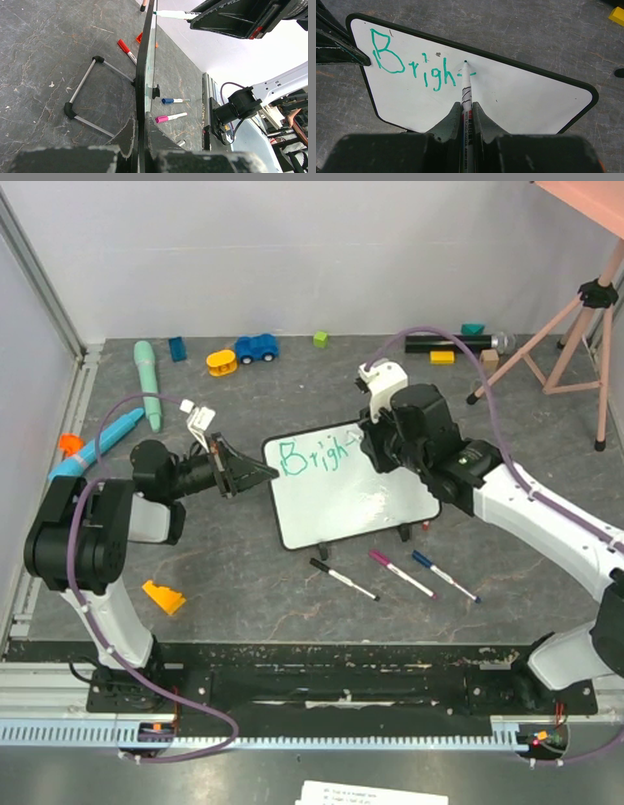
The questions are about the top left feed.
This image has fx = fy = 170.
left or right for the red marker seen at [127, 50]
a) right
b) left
b)
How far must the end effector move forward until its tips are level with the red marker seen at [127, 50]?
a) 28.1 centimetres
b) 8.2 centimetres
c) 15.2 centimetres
a)
